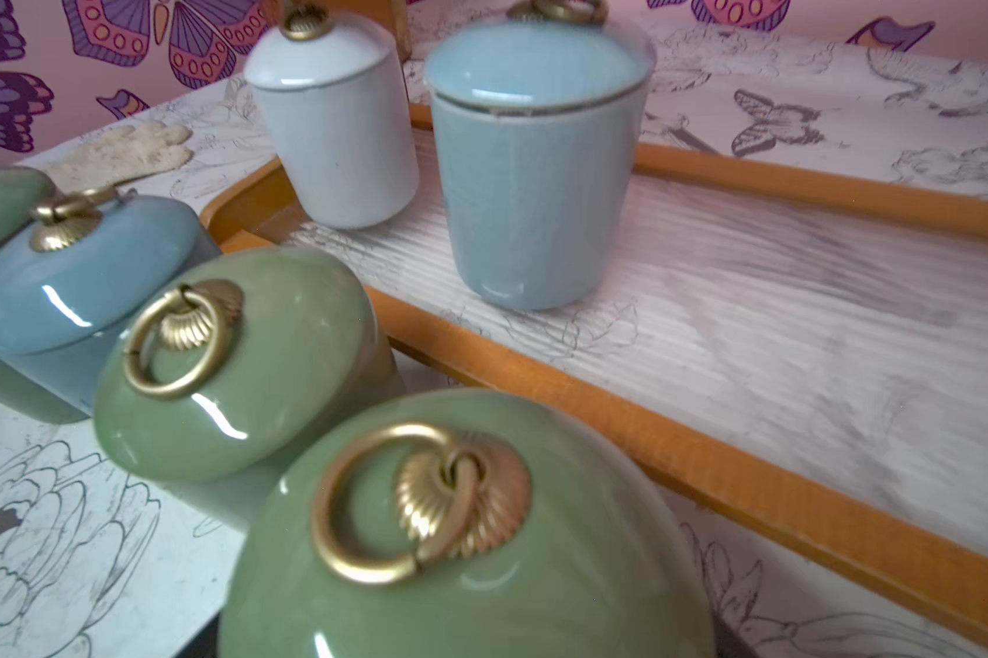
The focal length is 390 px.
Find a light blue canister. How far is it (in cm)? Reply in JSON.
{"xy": [535, 81], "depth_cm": 11.9}
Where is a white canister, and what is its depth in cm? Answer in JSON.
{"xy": [325, 79], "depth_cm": 17.4}
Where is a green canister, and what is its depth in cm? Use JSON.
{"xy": [255, 356], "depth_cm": 9.5}
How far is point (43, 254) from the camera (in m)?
0.128
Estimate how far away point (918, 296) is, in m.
0.179
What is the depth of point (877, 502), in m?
0.133
